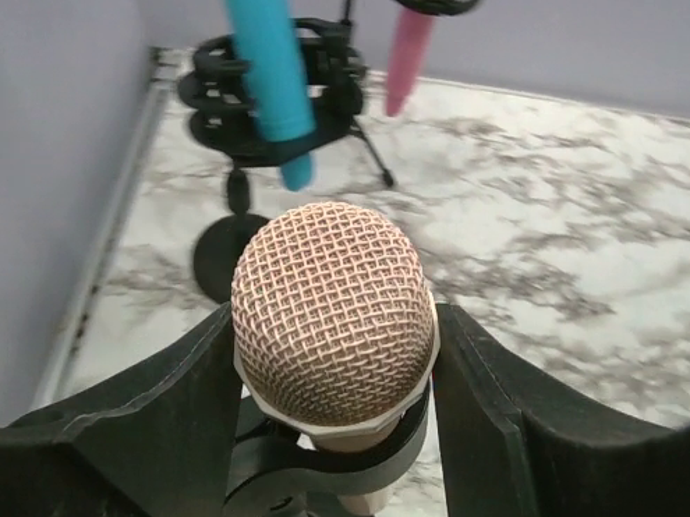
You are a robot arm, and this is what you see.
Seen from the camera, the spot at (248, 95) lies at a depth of 11.3 inches.
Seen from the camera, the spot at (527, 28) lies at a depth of 26.9 inches.
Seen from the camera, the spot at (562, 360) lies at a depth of 22.3 inches.
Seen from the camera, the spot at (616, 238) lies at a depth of 25.7 inches.
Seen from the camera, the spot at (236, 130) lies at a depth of 11.4 inches.
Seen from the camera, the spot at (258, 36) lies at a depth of 11.0 inches.
